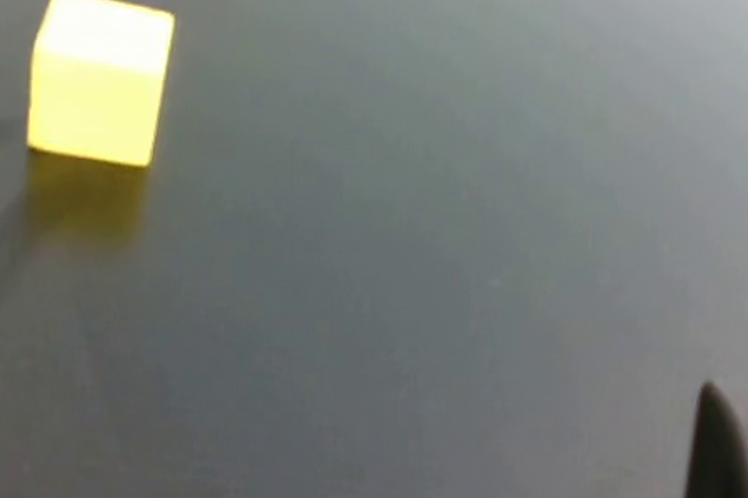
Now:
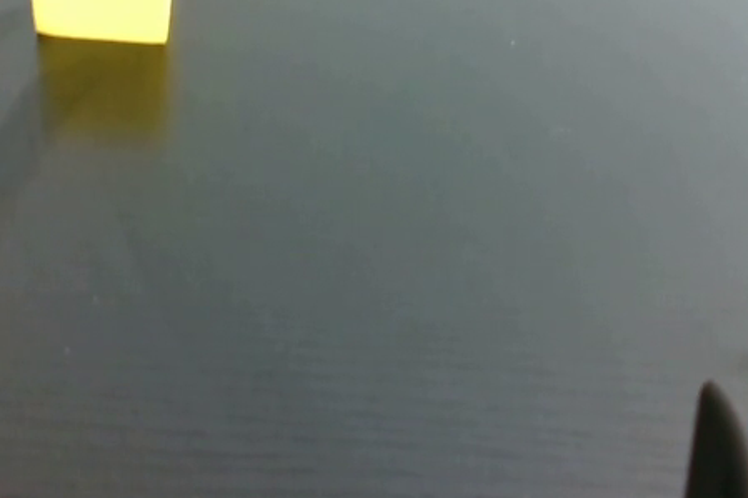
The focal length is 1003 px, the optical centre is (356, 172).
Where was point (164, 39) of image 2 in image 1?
[146, 161]
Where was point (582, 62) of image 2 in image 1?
[523, 216]
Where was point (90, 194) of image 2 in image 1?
[64, 310]
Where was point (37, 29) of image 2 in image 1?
[30, 142]
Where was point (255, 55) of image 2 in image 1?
[228, 183]
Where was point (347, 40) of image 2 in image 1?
[313, 175]
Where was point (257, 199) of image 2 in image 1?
[215, 327]
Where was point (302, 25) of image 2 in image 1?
[273, 157]
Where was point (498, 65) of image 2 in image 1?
[448, 213]
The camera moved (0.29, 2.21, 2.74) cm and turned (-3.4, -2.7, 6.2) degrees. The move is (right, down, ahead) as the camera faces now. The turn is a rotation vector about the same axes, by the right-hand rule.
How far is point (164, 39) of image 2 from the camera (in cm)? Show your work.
Same point in image 1: (146, 161)
Lens distortion: small
With the camera's turn undone = (146, 161) rotated by (3.4, 2.7, -6.2) degrees = (191, 122)
Disparity in y = 122 - 39 = 83 px
Pixels from centre = 122 - 172 = -50 px
Depth = (focal length * move down - pixels from centre * move ahead) / disparity = (1003 * 2.21 - (-50) * 2.74) / 83 = (2216.63 - (-137)) / 83 = 2353.63 / 83 = 28.4 cm
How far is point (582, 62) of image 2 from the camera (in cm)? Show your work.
Same point in image 1: (523, 216)
Lens distortion: small
With the camera's turn undone = (523, 216) rotated by (3.4, 2.7, -6.2) degrees = (572, 136)
Disparity in y = 136 - 62 = 74 px
Pixels from centre = 136 - 172 = -36 px
Depth = (focal length * move down - pixels from centre * move ahead) / disparity = (1003 * 2.21 - (-36) * 2.74) / 74 = (2216.63 - (-98.64)) / 74 = 2315.27 / 74 = 31.3 cm
